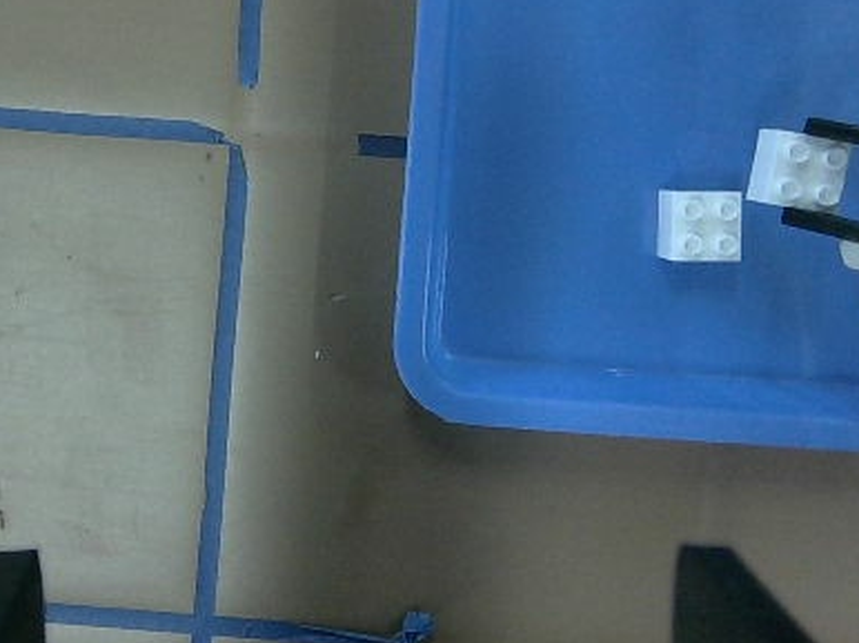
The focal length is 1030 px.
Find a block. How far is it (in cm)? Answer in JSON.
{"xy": [702, 223], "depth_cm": 47.3}
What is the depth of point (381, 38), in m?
0.492
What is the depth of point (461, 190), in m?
0.493
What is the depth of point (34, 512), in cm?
50.7
